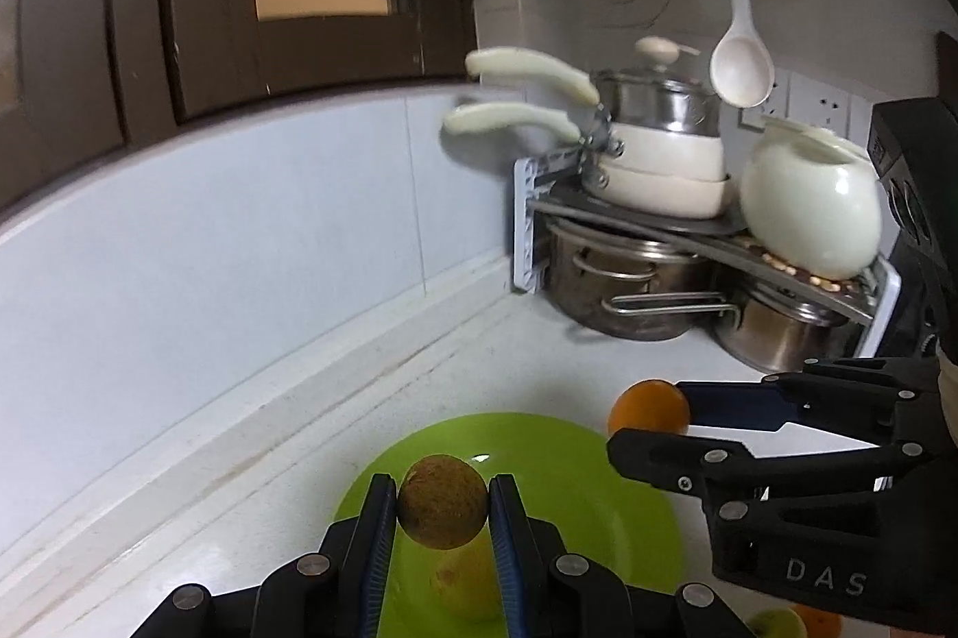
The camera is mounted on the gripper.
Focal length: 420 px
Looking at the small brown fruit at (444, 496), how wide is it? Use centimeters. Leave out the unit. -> 2.5
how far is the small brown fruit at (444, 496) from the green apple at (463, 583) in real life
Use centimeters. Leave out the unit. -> 10.8
